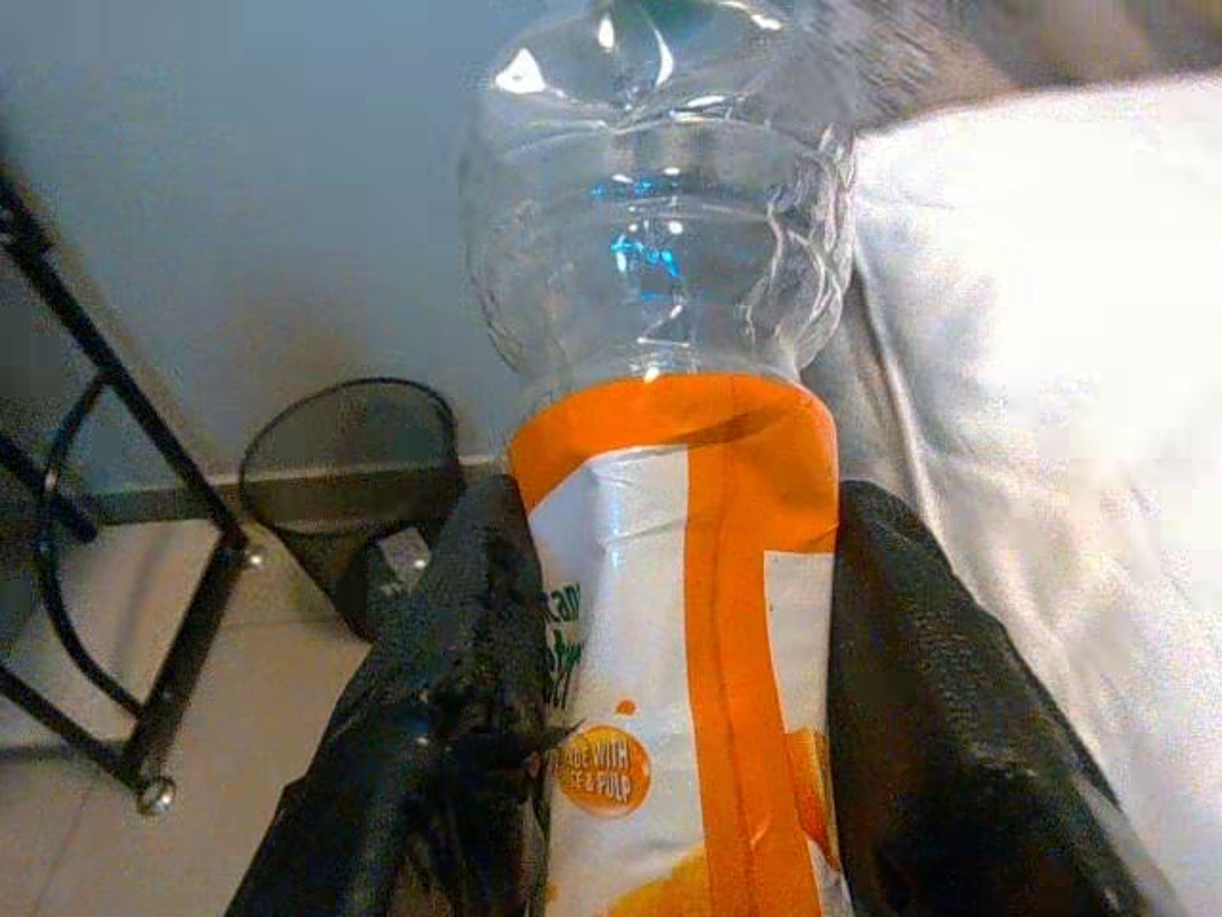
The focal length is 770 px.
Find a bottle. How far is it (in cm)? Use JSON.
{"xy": [659, 163], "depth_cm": 9.5}
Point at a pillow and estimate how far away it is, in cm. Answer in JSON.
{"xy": [1020, 377], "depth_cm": 35.0}
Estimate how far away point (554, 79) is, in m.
0.093
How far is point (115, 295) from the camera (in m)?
0.853
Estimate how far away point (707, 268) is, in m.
0.090
